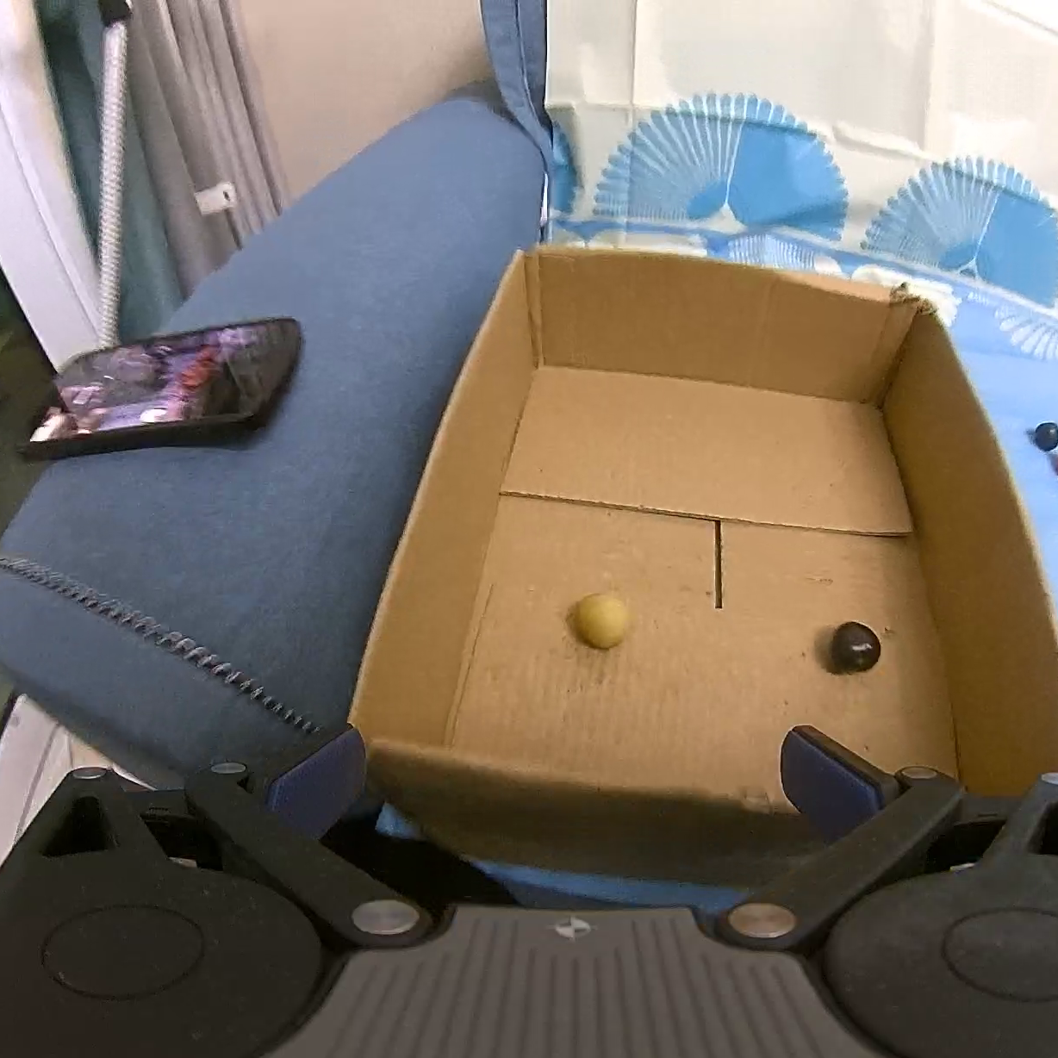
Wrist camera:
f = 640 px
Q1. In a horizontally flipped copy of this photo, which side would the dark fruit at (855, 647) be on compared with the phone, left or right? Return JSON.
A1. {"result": "left"}

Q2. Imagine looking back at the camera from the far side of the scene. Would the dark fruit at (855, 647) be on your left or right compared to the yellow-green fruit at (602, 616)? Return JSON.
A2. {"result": "left"}

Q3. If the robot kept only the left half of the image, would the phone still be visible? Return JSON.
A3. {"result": "yes"}

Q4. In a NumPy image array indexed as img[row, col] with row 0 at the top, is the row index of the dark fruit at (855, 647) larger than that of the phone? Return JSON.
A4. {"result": "yes"}

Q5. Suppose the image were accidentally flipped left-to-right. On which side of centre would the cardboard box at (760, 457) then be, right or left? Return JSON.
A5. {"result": "left"}

